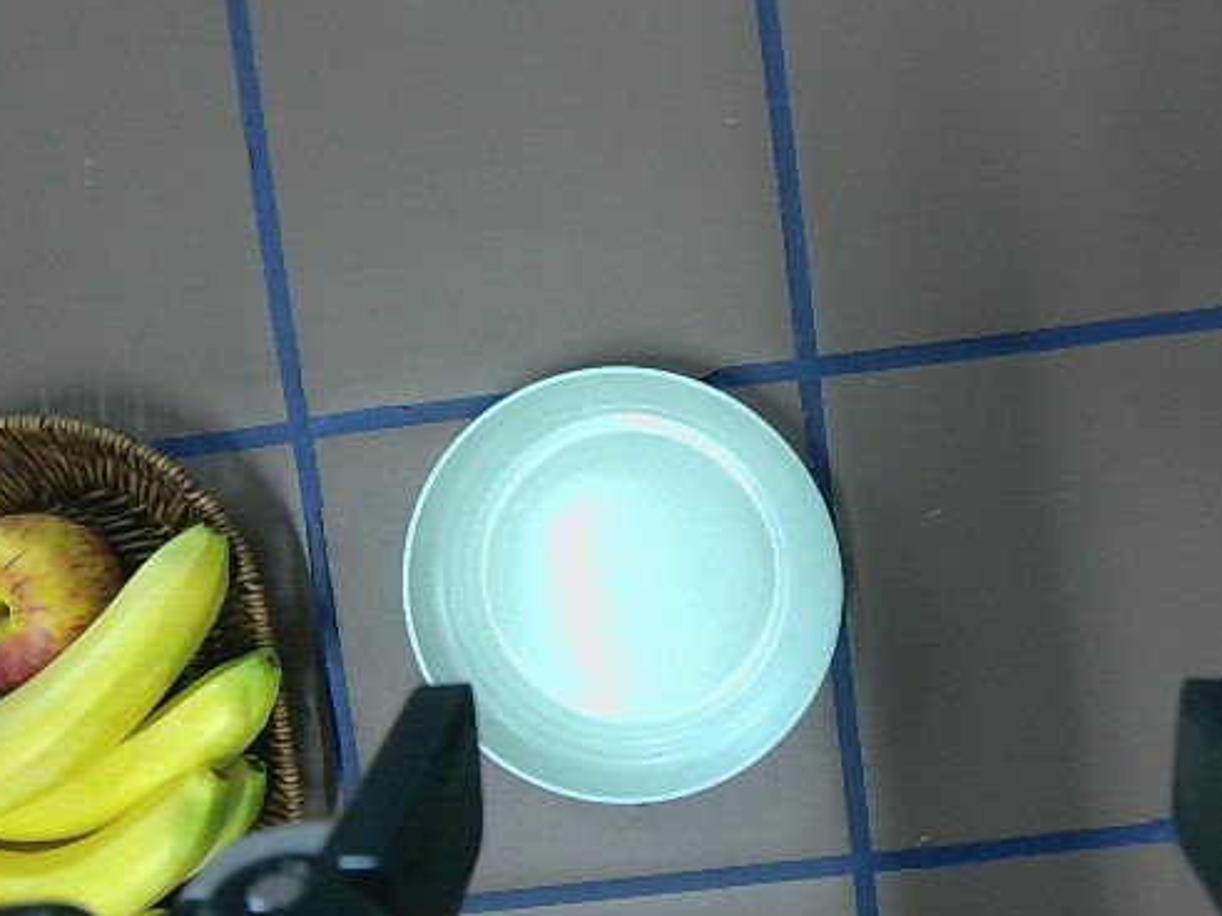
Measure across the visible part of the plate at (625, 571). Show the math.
True size ≈ 19.6 cm
Edge pixels: (486, 410), (761, 754)
Size in pixels = √((761 - 486)² + (754 - 410)²) = 440 px
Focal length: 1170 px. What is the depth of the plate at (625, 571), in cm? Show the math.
Depth = focal length × true size / size in pixels = 1170 × 19.6 / 440 = 52.1 cm
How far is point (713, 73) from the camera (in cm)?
52.0
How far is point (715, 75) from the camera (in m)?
0.520
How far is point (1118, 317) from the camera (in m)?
0.525
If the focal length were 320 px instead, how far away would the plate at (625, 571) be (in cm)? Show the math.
Depth = focal length × true size / size in pixels = 320 × 19.6 / 440 = 14.3 cm
